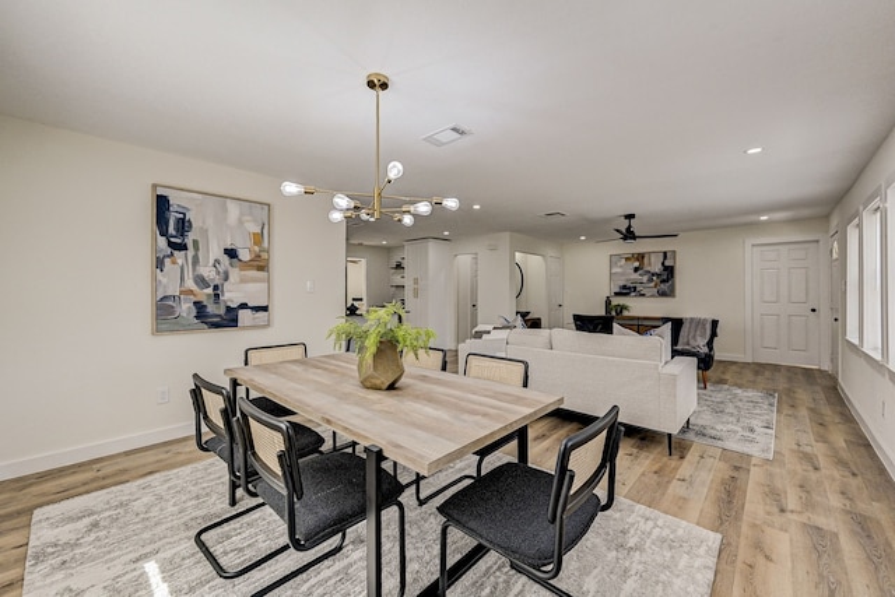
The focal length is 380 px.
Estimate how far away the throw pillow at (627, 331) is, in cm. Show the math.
Edge pixels: (613, 333), (640, 334)
Actual span ≈ 24.4 cm
Apparent span = sqrt((640 - 613)^2 + (334 - 333)^2) = 27 px
Depth = focal length * actual span / apparent span = 380 * 24.4 / 27 = 343.4 cm
